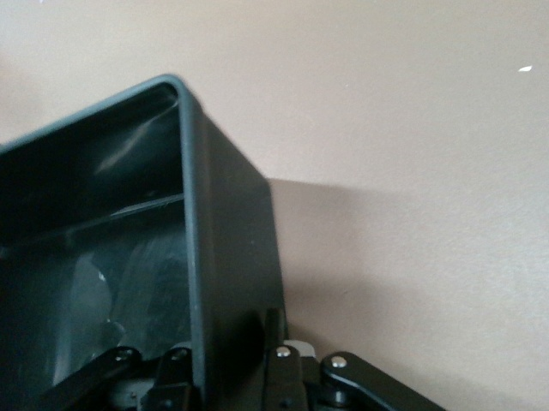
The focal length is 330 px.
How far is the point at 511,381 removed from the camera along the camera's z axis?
0.480 feet

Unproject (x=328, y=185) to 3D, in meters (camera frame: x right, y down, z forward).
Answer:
(0.031, -0.013, 0.199)

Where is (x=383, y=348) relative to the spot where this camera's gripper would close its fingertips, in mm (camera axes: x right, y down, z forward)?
(65, 13, 4)

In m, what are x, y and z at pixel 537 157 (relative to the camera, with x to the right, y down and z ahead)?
(0.128, -0.024, 0.161)

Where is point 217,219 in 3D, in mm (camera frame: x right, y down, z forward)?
(-22, 5, 122)

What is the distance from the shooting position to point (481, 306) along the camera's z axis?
0.514 feet

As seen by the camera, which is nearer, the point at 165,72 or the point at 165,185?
the point at 165,185

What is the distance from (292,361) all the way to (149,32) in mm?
299

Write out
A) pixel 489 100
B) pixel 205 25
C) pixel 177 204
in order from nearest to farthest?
1. pixel 489 100
2. pixel 177 204
3. pixel 205 25

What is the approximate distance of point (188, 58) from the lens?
0.876 feet

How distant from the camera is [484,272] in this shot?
159 mm

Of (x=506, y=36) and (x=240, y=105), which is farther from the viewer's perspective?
(x=240, y=105)

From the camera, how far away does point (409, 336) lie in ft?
0.54

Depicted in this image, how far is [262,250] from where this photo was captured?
0.558 feet

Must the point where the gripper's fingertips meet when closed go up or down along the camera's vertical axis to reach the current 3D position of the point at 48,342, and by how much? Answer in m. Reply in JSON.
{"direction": "down", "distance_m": 0.040}

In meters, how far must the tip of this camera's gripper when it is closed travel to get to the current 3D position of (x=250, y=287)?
0.03

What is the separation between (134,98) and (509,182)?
0.18 meters

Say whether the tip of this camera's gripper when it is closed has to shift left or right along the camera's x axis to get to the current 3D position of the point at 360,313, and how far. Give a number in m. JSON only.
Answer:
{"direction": "right", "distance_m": 0.055}

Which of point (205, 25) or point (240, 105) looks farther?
point (205, 25)

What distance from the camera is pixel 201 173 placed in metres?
0.12

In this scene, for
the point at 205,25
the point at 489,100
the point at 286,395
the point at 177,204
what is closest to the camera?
the point at 286,395

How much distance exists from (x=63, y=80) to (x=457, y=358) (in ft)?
1.30

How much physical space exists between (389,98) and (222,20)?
0.505ft

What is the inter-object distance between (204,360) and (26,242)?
23.9 centimetres

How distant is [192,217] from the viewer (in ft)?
0.35

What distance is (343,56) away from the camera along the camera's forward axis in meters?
0.21

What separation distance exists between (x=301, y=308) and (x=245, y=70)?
17.1 centimetres
